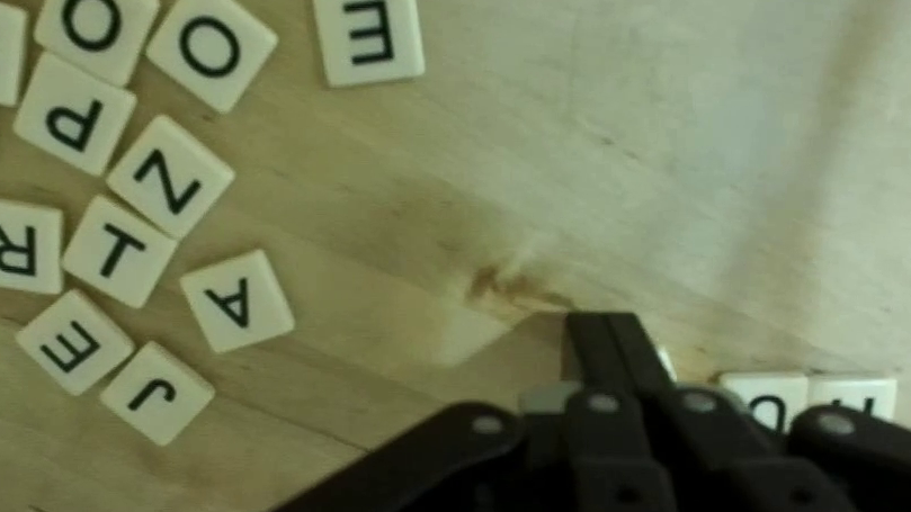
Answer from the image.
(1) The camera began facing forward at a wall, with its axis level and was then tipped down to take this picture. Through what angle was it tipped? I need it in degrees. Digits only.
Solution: 71
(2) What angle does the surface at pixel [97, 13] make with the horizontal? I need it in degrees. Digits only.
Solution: 0
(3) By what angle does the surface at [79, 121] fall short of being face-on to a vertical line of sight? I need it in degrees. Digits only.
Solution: 0
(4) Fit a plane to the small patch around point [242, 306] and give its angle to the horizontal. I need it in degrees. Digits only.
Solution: 1
